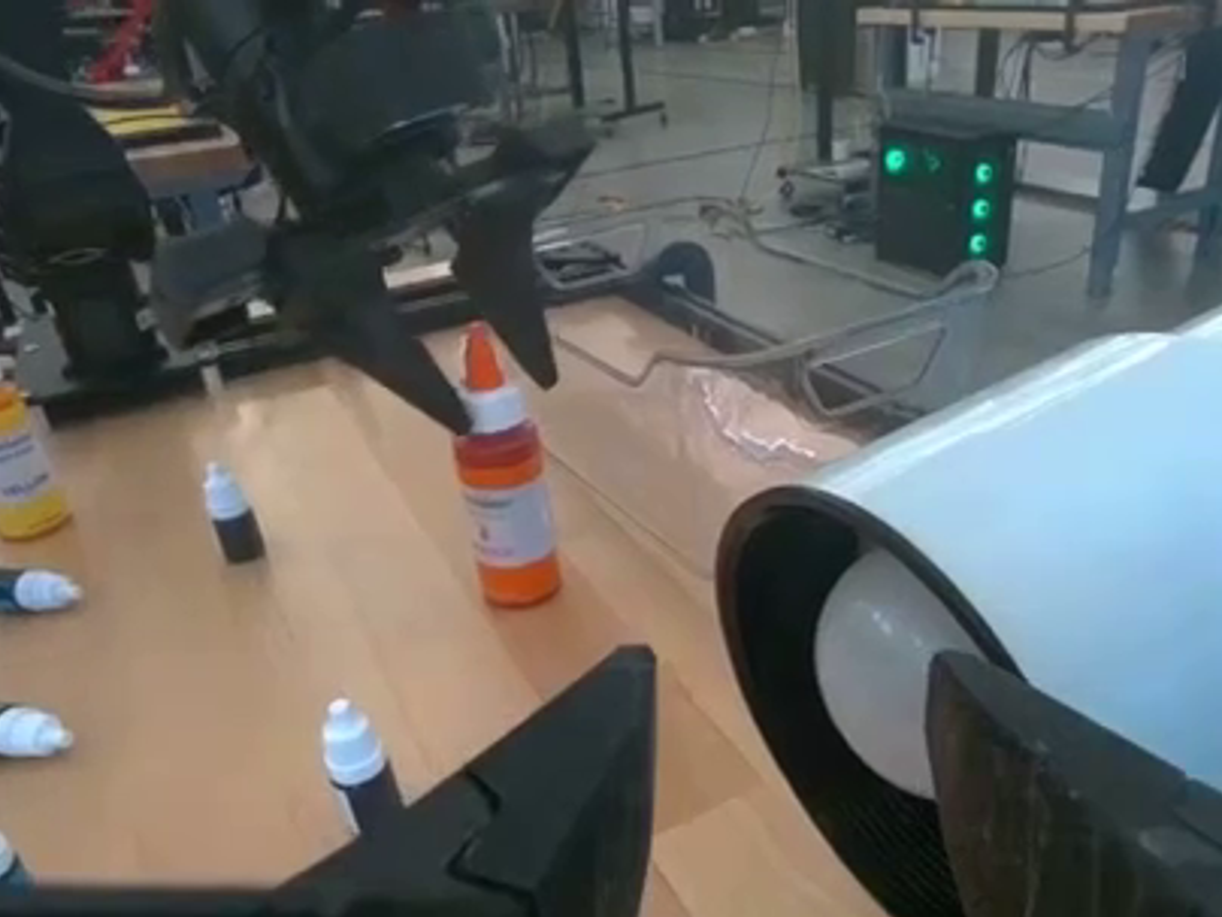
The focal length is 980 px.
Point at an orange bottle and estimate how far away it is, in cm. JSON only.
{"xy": [503, 458], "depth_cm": 38.6}
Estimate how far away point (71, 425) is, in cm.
61.8
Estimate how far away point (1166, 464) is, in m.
0.17
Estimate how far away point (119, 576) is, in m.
0.46
